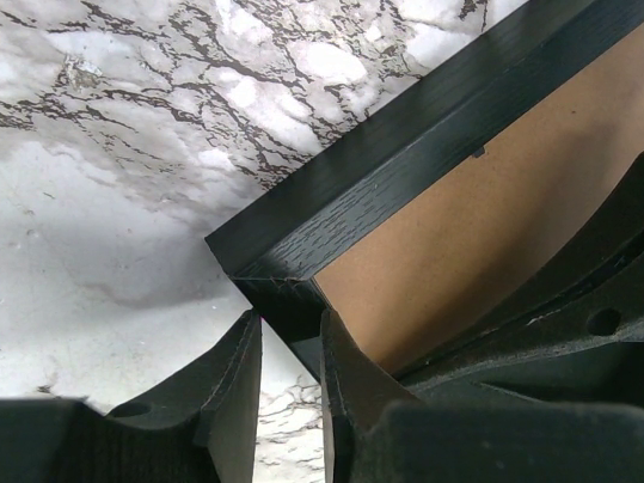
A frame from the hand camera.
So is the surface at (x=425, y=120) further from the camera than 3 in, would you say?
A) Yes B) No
A)

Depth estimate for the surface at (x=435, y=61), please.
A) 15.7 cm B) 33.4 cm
A)

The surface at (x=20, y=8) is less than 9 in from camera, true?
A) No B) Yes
B)

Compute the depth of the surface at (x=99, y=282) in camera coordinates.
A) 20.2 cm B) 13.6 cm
B)

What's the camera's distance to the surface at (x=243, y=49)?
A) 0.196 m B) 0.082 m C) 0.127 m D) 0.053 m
C)

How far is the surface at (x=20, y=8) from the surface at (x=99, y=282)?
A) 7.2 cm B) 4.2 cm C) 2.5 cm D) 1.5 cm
A)

